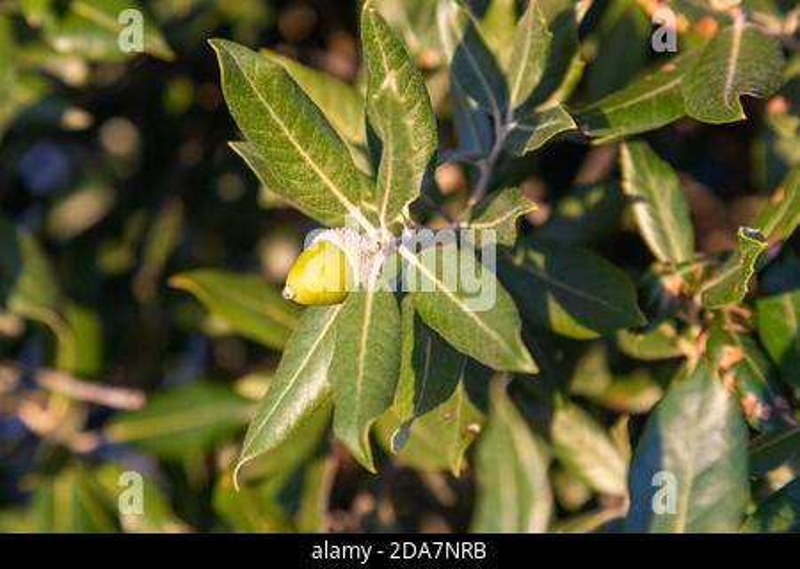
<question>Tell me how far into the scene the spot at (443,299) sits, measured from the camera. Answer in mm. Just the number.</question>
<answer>362</answer>
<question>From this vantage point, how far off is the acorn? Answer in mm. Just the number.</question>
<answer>358</answer>
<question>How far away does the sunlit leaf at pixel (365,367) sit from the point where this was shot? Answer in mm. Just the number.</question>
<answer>353</answer>
